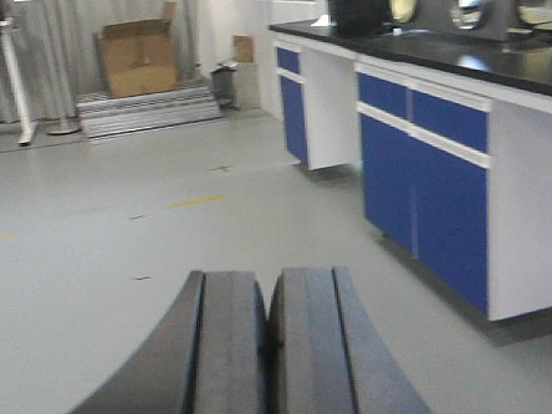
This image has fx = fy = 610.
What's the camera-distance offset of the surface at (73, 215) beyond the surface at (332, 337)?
Something like 2.76 metres.
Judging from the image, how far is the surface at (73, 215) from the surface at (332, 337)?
Just about 2.92 metres.
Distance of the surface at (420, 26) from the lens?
It's about 1.99 metres away.
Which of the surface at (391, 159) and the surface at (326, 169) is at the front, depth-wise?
It's the surface at (391, 159).
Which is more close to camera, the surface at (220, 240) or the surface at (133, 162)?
Going with the surface at (220, 240).
